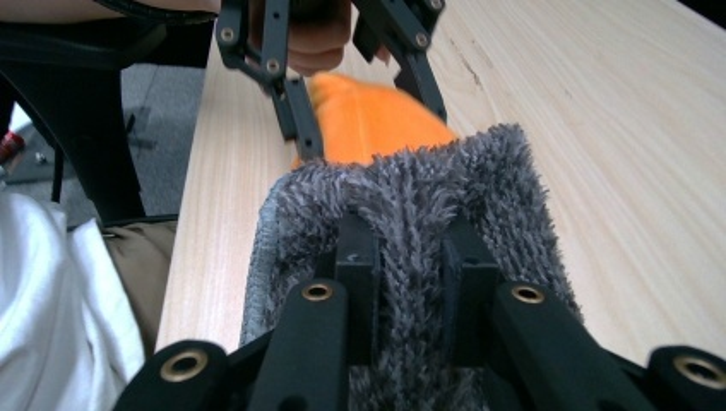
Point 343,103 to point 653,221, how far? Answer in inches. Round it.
10in
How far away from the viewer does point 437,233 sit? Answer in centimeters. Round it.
8cm
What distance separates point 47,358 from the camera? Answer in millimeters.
233mm
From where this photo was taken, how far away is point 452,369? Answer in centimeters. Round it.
8cm
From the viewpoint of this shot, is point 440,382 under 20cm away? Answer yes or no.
Yes
